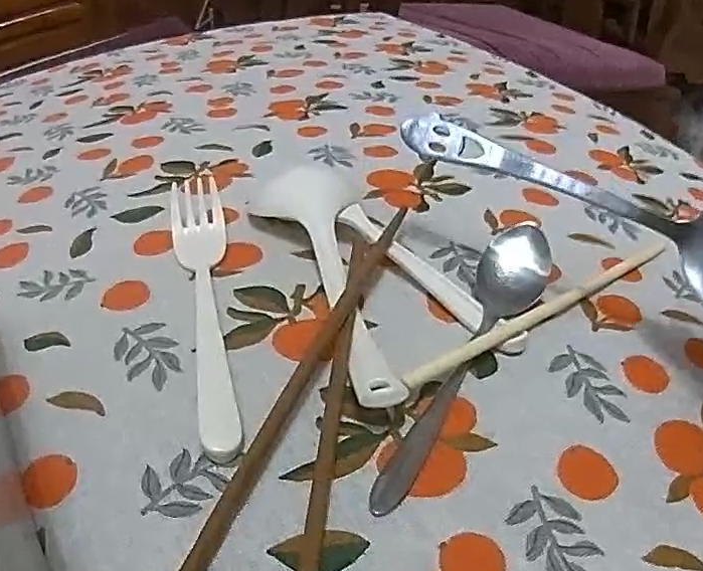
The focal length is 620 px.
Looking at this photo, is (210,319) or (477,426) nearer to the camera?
(477,426)

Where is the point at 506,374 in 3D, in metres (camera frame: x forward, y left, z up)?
(0.219, -0.056, -0.031)

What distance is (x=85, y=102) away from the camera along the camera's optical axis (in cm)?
47.0

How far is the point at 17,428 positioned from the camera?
190 mm

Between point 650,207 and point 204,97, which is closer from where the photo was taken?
point 650,207

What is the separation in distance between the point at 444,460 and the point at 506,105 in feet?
1.171

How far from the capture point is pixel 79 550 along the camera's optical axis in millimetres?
154

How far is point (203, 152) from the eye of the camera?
0.368 meters

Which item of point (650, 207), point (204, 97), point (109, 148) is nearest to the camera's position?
point (650, 207)

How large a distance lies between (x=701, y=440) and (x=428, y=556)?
0.117 meters

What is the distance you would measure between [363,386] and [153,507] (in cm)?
8.1

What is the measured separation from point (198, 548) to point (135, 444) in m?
0.046

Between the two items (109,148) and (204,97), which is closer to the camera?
(109,148)

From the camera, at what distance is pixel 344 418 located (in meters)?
0.199

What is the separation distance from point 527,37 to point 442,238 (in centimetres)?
93.5

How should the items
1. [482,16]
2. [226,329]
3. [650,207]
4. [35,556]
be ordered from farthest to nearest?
[482,16]
[650,207]
[226,329]
[35,556]

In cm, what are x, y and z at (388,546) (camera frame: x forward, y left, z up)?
(16.1, -1.1, -7.2)

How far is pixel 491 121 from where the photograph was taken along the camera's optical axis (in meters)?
0.430

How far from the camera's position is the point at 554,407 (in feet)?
0.678

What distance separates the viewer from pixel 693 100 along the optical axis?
1.487 metres

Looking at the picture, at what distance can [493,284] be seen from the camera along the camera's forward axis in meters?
0.239

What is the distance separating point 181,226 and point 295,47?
0.355 m

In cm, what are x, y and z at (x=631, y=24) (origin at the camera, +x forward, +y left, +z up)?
(119.2, -60.2, 61.4)
